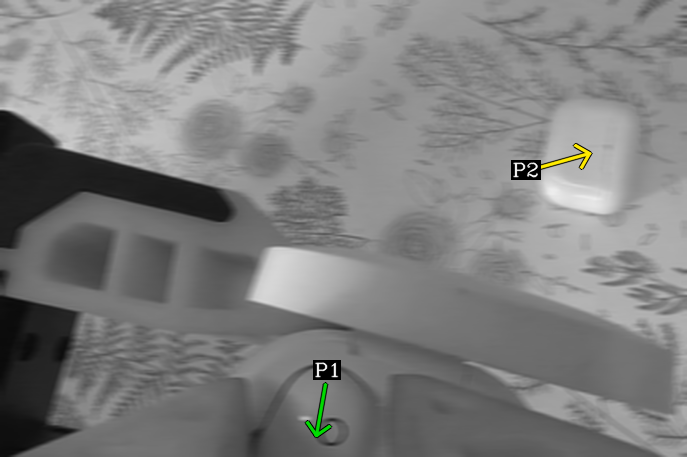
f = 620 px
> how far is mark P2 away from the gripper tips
10.0 in
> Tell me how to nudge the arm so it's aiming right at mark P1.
0.0 in to the left and 0.1 in down
